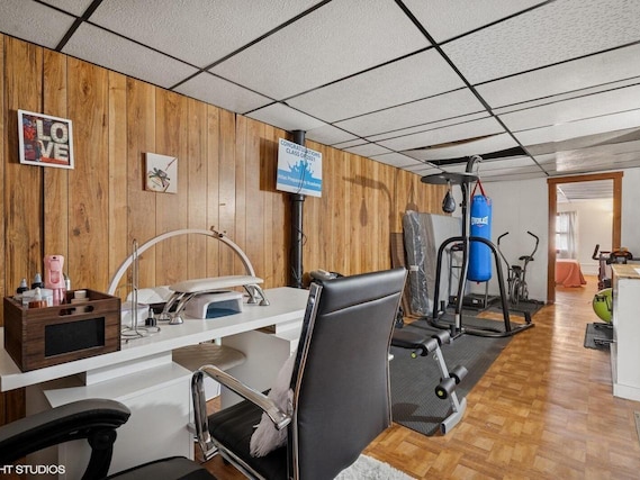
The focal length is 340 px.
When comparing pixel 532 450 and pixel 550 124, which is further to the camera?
pixel 550 124

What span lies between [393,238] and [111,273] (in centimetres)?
367

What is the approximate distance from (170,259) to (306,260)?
1.45m

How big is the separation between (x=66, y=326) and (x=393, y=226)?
429 cm

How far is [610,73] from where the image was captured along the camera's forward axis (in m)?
2.10

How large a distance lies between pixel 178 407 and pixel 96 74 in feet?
6.49

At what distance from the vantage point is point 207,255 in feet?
8.89

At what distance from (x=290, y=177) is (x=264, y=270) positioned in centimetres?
89

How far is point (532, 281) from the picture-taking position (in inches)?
242

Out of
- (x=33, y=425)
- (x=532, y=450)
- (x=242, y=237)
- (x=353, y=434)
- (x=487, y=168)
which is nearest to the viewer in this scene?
(x=33, y=425)

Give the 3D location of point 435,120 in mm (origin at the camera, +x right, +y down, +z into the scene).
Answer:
(1051, -1078, 3064)

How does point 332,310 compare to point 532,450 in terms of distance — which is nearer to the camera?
point 332,310

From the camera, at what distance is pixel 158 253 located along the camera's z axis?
2.43 metres

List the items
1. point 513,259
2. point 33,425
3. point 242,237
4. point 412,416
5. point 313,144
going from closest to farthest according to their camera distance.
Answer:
1. point 33,425
2. point 412,416
3. point 242,237
4. point 313,144
5. point 513,259

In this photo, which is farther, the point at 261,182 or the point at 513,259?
the point at 513,259

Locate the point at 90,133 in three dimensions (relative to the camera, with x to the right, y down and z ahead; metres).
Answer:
(-1.37, -0.64, 2.10)

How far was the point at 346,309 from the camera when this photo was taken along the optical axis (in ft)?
3.37

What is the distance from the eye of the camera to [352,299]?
1026 millimetres

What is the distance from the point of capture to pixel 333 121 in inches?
123

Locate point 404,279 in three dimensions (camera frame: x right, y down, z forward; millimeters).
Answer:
(312, 145, 1251)

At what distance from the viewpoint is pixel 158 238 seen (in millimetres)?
2114

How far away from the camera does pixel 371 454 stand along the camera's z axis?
6.15 ft

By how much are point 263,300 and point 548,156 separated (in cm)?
433
